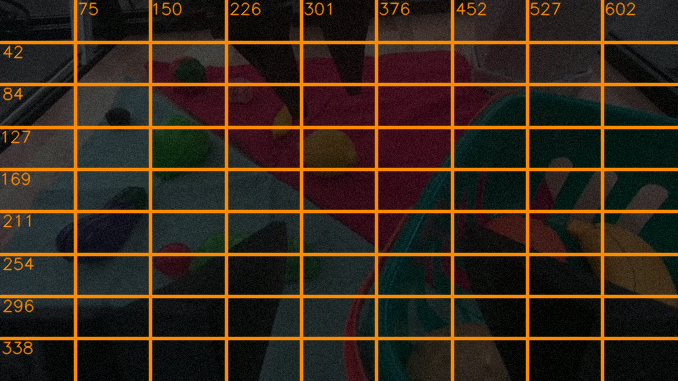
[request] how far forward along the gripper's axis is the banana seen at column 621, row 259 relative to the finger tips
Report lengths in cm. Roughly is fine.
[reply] approximately 8 cm
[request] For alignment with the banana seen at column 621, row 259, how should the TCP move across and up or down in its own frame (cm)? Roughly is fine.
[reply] right 16 cm, down 5 cm
